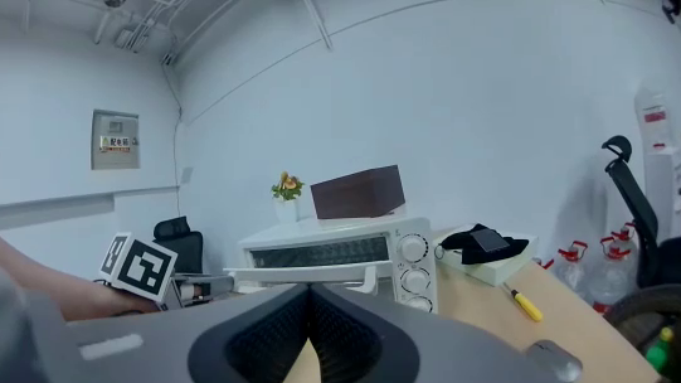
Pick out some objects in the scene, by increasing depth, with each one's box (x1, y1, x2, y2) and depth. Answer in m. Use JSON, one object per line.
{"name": "brown box", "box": [311, 165, 405, 219], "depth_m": 0.373}
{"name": "black cloth", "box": [439, 224, 529, 265], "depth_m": 0.450}
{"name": "black office chair", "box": [154, 217, 204, 273], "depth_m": 1.395}

